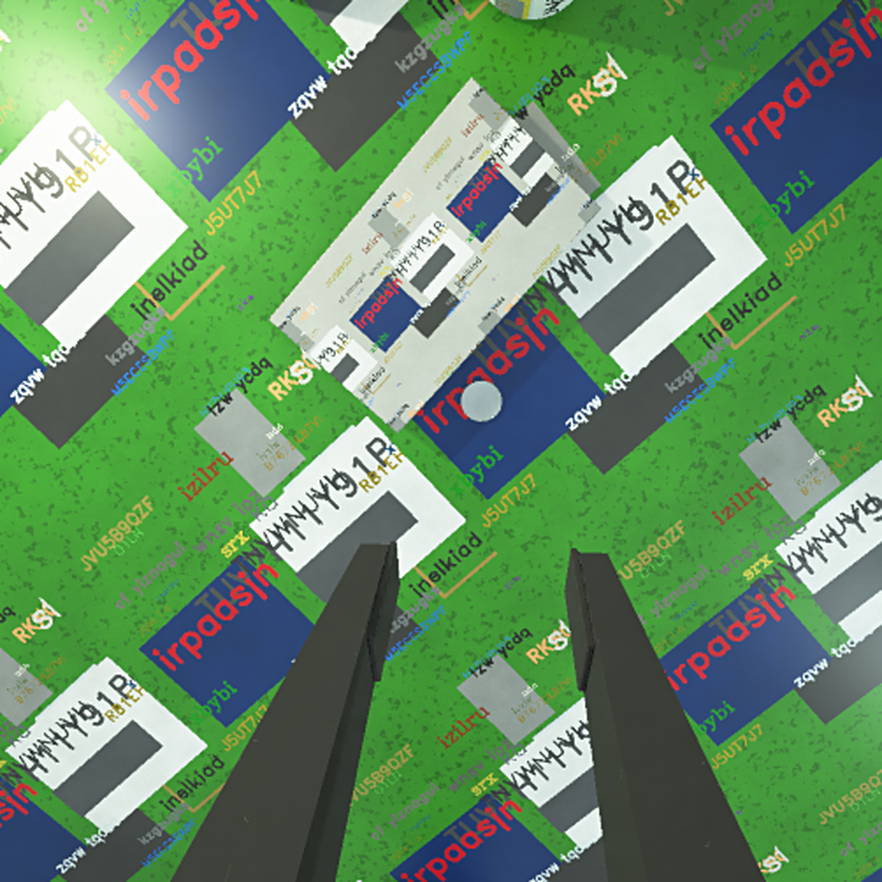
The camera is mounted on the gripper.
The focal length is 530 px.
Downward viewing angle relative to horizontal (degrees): 79
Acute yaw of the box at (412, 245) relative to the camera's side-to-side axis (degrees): 48
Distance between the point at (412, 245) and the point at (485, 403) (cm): 10
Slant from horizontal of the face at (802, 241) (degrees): 0
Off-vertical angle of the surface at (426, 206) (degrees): 90
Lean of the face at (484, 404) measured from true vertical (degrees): 90
